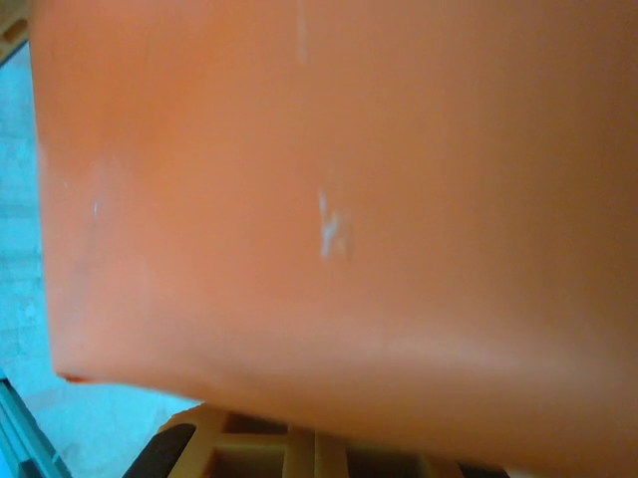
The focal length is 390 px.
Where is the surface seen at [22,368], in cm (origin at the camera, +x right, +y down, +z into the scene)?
(-32.7, 14.7, 43.2)

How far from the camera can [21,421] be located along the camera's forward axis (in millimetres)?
453

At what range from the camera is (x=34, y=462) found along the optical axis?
0.404 m

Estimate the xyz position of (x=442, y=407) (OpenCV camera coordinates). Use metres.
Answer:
(0.019, 0.025, 0.058)

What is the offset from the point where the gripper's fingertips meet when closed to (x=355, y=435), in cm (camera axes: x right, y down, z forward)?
(0.5, -0.3, -3.4)

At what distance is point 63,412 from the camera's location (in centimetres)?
32.8

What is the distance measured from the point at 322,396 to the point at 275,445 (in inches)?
0.40

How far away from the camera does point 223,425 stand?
6.4 centimetres

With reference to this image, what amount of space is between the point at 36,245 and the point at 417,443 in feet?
1.395

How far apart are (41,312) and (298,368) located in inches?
15.85

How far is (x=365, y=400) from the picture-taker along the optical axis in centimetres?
6.1

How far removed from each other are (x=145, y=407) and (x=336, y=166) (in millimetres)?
208

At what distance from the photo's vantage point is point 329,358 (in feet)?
0.208

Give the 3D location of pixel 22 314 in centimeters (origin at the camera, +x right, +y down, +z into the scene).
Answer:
(-32.1, 8.5, 42.5)

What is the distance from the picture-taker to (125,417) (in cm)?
23.7

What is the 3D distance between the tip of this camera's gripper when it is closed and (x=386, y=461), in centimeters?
3.6

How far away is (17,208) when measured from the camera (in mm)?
428

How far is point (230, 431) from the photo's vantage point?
2.51 inches

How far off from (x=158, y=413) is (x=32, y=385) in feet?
0.971

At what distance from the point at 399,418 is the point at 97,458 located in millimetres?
300
